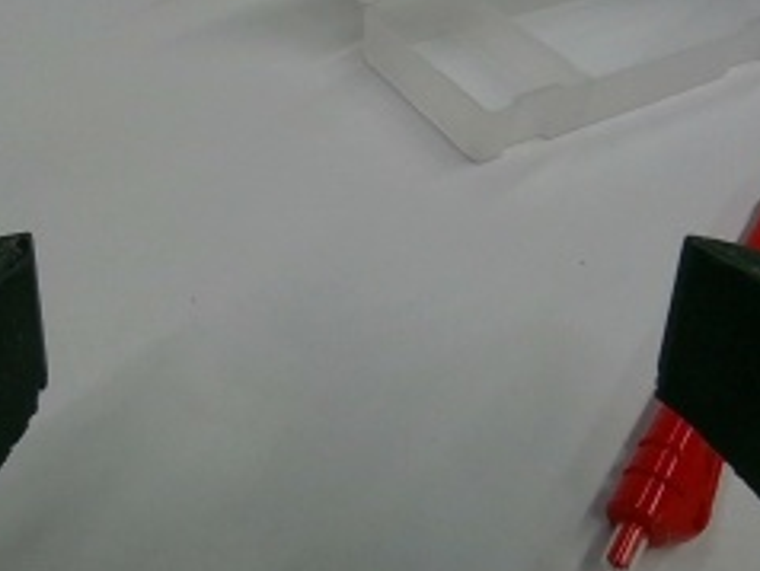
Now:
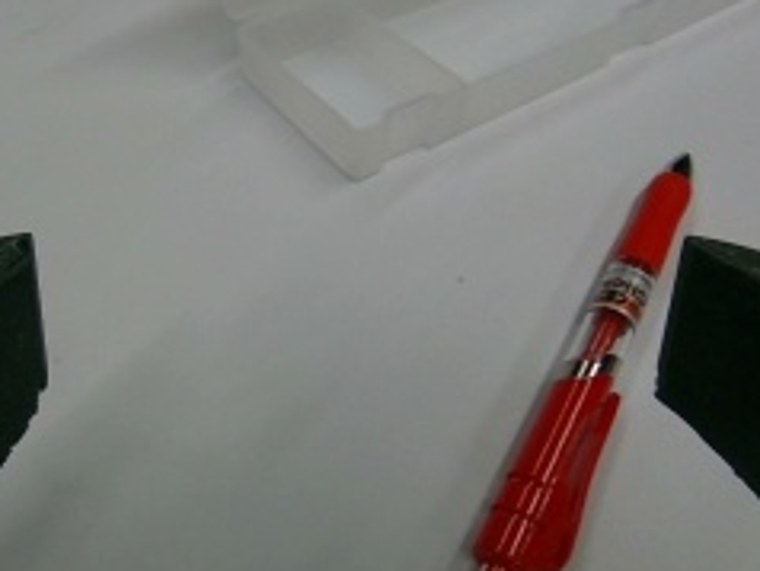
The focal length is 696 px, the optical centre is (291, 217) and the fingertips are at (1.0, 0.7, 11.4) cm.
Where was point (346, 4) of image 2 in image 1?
out of view
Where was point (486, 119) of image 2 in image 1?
[606, 116]
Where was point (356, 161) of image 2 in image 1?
[477, 144]
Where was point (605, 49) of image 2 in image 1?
[724, 60]
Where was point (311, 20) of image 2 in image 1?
[436, 10]
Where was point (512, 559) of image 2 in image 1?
[652, 517]
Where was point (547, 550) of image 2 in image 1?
[685, 514]
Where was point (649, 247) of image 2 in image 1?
out of view
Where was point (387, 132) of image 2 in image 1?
[511, 119]
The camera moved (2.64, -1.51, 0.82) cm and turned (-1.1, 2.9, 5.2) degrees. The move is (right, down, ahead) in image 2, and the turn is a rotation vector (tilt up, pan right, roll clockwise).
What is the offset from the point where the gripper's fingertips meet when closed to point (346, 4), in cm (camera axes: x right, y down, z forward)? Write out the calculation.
In image 1: out of view, so can't triangulate
Depth by eye ≈ 25.9 cm
Right of the camera = (x - centre x) * depth / focal length = (346 - 291) * 25.9 / 696 = 2.0 cm
Down from the camera = (y - centre y) * depth / focal length = (4 - 217) * 25.9 / 696 = -7.9 cm
From the fingertips = (right, down, depth) - fingertips = (2.0, -7.9, 25.9) - (1.0, 0.7, 11.4) = (1.0, -8.6, 14.5) cm
If I closed now, would that point be between the fingertips? no
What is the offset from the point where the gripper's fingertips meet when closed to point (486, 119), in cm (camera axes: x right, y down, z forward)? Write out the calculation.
In image 1: (606, 116)
Lens distortion: small
Without the rotation = (606, 116) rotated by (1.1, -2.9, -5.2) degrees = (555, 78)
Disparity in x = 555 - 486 = 69 px
Pixels from centre = 555 - 291 = 264 px
Depth = (focal length * move right - pixels from centre * move ahead) / disparity = (696 * 2.64 - 264 * 0.82) / 69 = (1837.44 - 216.48) / 69 = 1620.96 / 69 = 23.5 cm
Right of the camera = (x - centre x) * depth / focal length = (486 - 291) * 23.5 / 696 = 6.6 cm
Down from the camera = (y - centre y) * depth / focal length = (119 - 217) * 23.5 / 696 = -3.3 cm
From the fingertips = (right, down, depth) - fingertips = (6.6, -3.3, 23.5) - (1.0, 0.7, 11.4) = (5.6, -4.0, 12.1) cm
If I closed now, would that point be between the fingertips? no
